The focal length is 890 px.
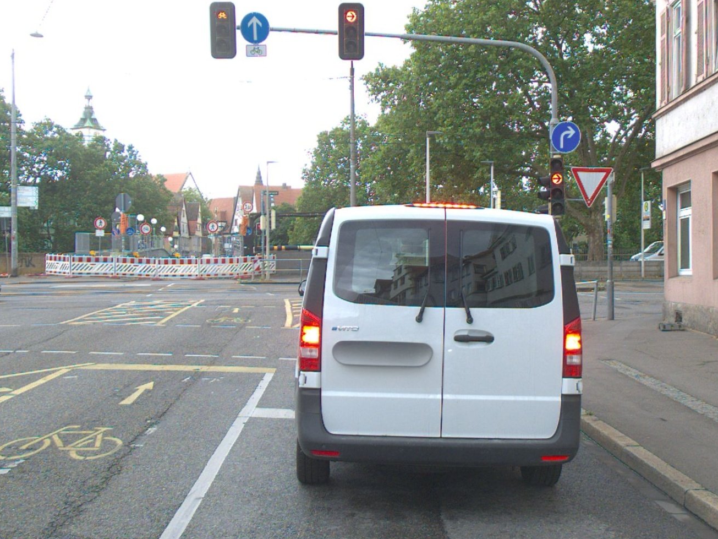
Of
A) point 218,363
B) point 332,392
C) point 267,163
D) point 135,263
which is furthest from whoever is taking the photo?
point 135,263

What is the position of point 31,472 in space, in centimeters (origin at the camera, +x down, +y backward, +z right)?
(139, -650, -236)

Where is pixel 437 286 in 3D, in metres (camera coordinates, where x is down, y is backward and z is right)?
(0.10, -5.38, 0.48)

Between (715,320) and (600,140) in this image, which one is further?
(600,140)

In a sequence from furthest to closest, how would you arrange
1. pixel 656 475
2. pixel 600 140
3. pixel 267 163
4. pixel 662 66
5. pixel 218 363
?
pixel 600 140
pixel 267 163
pixel 662 66
pixel 218 363
pixel 656 475

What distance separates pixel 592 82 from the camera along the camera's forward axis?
42552 mm

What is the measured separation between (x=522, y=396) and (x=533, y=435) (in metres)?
0.25

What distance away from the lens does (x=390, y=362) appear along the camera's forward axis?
546 cm

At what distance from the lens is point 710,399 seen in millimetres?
9523

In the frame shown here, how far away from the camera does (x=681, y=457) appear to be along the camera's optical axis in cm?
684

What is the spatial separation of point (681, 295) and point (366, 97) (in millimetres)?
28808

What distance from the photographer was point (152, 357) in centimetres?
1299

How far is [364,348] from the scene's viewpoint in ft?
17.7

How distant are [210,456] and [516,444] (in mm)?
2683

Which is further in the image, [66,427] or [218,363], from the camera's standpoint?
[218,363]

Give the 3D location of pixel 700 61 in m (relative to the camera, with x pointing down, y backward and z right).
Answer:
(-3.73, -16.55, 6.44)

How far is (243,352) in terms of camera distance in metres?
13.8

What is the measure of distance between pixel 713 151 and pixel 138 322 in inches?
464

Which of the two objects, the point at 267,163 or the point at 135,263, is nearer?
the point at 267,163

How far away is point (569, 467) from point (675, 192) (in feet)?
48.4

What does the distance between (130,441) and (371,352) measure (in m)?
3.07

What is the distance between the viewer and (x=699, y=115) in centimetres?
1671

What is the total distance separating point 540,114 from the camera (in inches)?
1781
